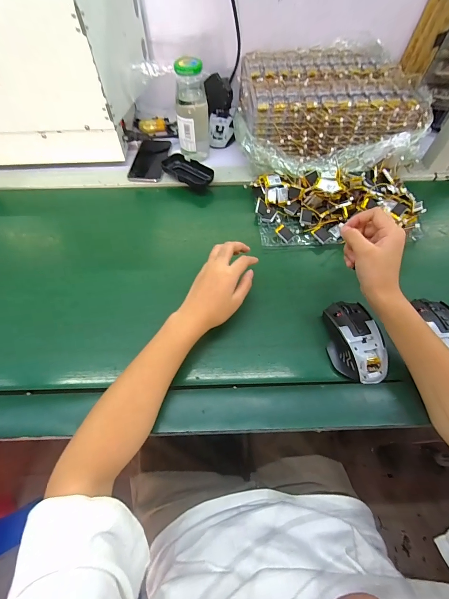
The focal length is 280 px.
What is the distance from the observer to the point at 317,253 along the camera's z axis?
0.49m

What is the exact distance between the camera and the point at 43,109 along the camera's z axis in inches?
19.87

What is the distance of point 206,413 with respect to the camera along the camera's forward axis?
0.35 metres

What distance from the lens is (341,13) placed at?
59.4cm

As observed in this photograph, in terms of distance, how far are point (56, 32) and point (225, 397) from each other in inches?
23.01

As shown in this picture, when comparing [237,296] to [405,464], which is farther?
[405,464]

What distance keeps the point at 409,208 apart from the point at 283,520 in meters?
0.54

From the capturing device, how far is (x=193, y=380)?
1.228ft

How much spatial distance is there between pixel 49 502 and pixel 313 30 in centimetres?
92.1

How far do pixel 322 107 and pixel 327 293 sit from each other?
1.061 feet

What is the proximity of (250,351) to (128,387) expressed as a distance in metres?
0.17

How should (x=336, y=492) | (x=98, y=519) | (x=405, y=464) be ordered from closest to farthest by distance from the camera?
(x=98, y=519)
(x=336, y=492)
(x=405, y=464)

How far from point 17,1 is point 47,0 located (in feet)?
0.14

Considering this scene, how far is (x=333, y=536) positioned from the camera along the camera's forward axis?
379 millimetres

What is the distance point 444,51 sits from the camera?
1.762ft

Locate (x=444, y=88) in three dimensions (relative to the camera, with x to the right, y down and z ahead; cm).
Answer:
(45.4, -43.6, 59.5)

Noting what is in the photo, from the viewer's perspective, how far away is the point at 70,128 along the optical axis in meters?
0.53

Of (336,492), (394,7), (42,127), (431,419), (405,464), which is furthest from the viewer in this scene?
(405,464)

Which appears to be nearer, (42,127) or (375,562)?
(375,562)

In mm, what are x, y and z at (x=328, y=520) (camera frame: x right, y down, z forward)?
(146, 313, 396)

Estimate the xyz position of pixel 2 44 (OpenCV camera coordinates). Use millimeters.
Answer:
(-339, -390, 423)

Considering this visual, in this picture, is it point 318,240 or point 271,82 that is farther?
point 271,82

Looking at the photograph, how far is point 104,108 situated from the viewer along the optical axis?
50.4cm
